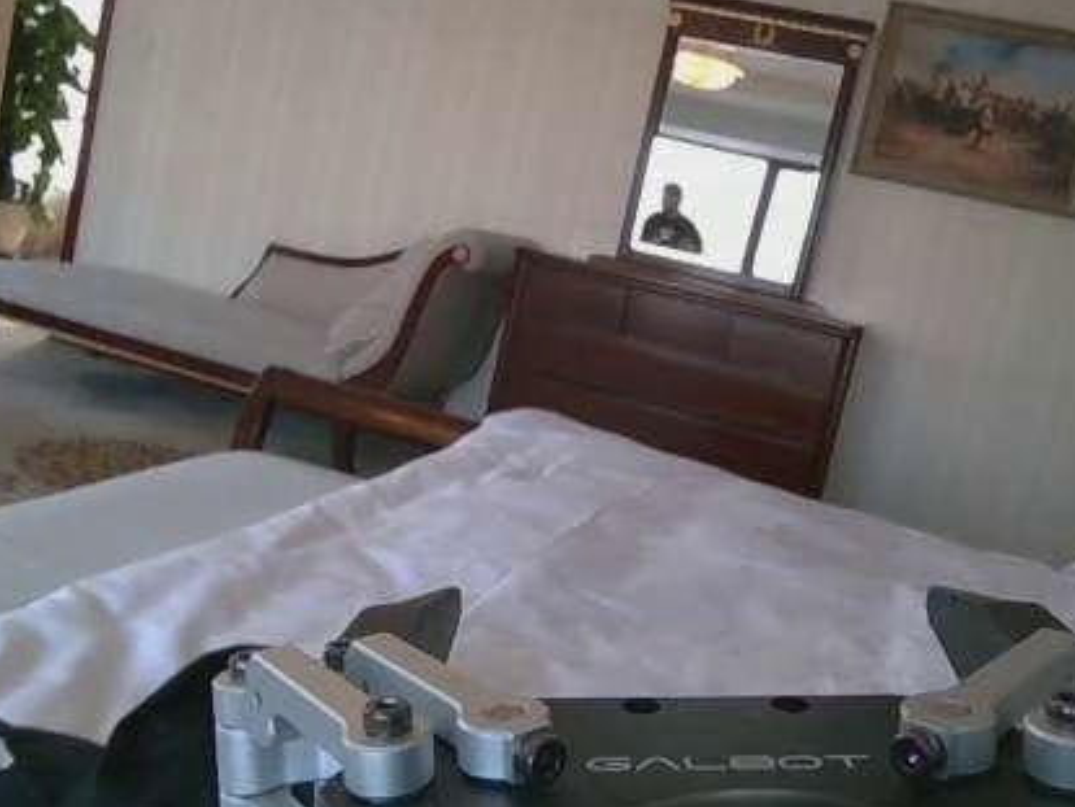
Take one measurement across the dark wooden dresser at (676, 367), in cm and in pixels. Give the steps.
True size ≈ 110.7 cm
Edges: (508, 326), (838, 407)
Apparent size = √((838 − 508)² + (407 − 326)²) = 340 px
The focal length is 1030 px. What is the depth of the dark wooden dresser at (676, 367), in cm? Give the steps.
Depth = focal length × true size / apparent size = 1030 × 110.7 / 340 = 335.4 cm
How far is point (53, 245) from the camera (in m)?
5.02
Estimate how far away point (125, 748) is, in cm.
44.9
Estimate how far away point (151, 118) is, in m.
4.12
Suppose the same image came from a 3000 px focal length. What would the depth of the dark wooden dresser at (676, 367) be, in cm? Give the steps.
Depth = focal length × true size / apparent size = 3000 × 110.7 / 340 = 976.8 cm
